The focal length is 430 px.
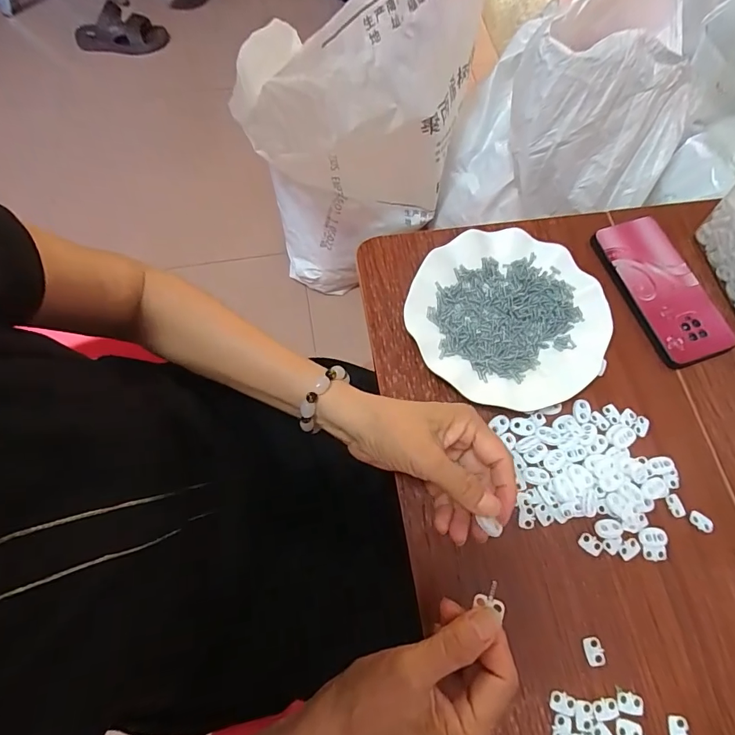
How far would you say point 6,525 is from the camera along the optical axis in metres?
0.302

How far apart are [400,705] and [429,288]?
1.055ft

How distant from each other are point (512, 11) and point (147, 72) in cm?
125.3

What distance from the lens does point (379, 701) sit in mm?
237

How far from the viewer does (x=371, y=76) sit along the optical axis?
1.929ft

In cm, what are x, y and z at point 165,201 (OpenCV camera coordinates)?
(-75.7, -62.6, 167.5)

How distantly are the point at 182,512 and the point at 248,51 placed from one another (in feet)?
1.710

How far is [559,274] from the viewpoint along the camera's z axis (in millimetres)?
421

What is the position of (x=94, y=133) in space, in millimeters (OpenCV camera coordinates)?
(-919, -792, 1516)

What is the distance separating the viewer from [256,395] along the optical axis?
0.346m

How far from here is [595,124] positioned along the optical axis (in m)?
0.625

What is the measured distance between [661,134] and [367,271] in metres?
0.586

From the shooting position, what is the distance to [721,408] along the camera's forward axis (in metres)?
0.389

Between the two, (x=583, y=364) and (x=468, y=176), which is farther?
(x=468, y=176)

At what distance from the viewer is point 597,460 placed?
14.00 inches

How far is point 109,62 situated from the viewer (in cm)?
130.8

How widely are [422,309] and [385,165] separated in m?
0.451

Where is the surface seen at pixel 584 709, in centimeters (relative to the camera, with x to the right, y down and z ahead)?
(15.9, 25.0, 29.9)

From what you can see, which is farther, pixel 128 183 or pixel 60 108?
pixel 128 183

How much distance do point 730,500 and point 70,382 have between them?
496 mm

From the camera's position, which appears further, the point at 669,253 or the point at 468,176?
the point at 468,176

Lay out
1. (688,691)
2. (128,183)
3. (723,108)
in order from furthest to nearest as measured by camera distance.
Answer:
(128,183) > (723,108) > (688,691)

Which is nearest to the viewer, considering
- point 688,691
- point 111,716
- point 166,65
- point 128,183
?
point 688,691
